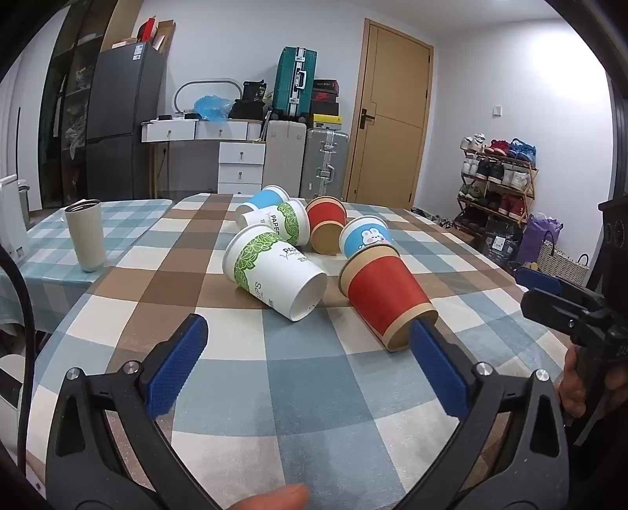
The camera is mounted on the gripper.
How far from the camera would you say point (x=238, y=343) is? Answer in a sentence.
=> That's 0.7 feet.
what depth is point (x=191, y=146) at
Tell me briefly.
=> About 7.4 feet from the camera.
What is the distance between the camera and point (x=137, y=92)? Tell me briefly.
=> 4.6 feet from the camera.
